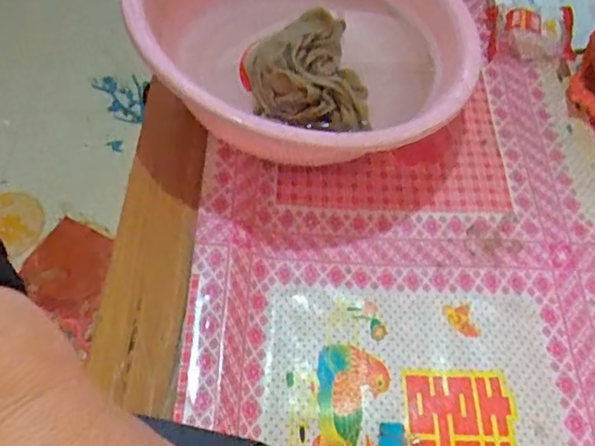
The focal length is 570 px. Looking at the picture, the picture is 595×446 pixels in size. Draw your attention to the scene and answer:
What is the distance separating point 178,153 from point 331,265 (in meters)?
0.178

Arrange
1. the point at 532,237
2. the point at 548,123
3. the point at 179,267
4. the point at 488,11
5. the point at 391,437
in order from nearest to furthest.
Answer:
the point at 391,437 < the point at 179,267 < the point at 532,237 < the point at 548,123 < the point at 488,11

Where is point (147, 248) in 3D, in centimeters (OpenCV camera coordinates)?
(-13.3, 2.3, 50.3)

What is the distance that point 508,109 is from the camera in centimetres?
63.9

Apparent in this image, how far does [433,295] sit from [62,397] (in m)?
0.392

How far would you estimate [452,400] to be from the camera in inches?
18.15

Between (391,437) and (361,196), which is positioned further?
(361,196)

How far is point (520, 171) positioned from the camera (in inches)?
23.27

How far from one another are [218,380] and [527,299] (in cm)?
28.0

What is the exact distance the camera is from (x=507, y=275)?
20.66 inches

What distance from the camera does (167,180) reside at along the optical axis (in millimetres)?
537

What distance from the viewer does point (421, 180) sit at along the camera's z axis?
58.4 cm

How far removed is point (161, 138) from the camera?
1.812 ft

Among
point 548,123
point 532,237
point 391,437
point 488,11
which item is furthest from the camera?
point 488,11

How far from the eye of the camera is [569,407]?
46.2 cm

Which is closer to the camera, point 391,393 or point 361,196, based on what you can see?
point 391,393

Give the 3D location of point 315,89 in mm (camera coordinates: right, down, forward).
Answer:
(17, -124, 533)

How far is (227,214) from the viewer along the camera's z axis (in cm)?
52.7

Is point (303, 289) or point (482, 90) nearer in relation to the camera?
point (303, 289)

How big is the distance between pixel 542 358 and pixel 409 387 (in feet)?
0.385

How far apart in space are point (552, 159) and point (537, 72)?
0.129 meters

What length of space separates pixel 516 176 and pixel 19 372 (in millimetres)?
529

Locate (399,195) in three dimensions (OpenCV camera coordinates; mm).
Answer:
(102, -27, 574)
